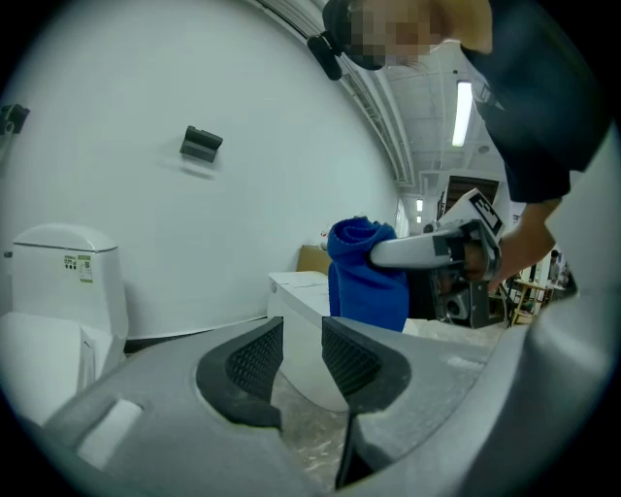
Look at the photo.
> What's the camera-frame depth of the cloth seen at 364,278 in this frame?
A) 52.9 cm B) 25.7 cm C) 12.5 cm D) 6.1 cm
C)
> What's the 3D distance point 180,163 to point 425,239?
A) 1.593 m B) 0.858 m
B)
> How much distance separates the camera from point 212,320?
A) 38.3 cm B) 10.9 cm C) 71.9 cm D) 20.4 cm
C)
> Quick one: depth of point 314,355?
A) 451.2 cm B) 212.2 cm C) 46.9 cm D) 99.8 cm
C)
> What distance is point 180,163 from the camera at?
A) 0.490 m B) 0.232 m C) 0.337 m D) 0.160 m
A)
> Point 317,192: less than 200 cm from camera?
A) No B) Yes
B)
